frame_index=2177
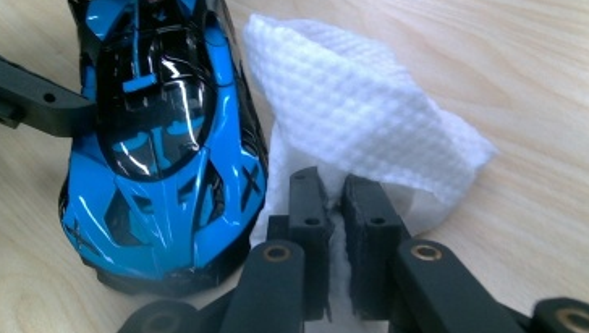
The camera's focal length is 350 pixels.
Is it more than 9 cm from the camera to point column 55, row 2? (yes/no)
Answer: Yes
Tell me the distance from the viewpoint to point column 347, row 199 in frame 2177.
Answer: 8.2 cm
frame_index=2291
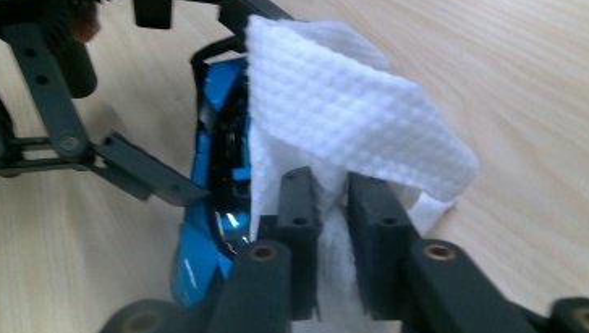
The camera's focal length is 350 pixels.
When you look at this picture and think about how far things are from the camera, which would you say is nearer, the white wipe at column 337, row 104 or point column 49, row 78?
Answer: The white wipe at column 337, row 104
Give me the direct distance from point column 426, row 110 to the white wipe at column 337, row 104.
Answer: 2.1 cm
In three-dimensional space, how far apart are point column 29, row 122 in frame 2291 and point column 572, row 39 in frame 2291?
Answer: 33.0 cm
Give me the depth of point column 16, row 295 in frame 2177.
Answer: 12.3 cm
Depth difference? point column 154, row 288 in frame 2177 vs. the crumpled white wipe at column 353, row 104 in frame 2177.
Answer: 2.6 cm
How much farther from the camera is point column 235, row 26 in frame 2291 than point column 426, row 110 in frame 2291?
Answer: 8.0 cm
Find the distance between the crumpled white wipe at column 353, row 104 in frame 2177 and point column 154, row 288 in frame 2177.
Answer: 8.2 cm
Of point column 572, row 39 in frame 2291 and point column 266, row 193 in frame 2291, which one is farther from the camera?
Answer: Point column 572, row 39 in frame 2291
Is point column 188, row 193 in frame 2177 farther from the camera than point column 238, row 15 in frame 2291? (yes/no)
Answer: No
